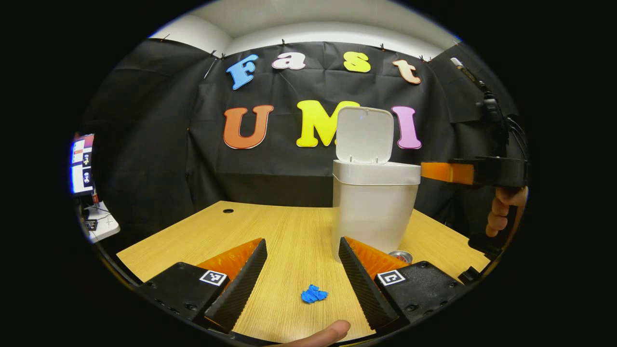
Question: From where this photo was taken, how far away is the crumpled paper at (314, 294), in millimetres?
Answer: The crumpled paper at (314, 294) sits 211 millimetres from the camera.

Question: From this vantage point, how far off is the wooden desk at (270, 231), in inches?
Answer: Measured from the camera, the wooden desk at (270, 231) is 18 inches away.

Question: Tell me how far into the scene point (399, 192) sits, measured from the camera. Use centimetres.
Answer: The camera sees point (399, 192) at a depth of 26 centimetres.

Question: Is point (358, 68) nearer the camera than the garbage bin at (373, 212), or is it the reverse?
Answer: Of point (358, 68) and the garbage bin at (373, 212), the one in front from the camera's view is the garbage bin at (373, 212).

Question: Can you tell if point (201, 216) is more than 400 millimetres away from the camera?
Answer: yes

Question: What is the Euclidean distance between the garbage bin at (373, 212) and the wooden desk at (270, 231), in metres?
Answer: The distance of the garbage bin at (373, 212) from the wooden desk at (270, 231) is about 0.34 metres.

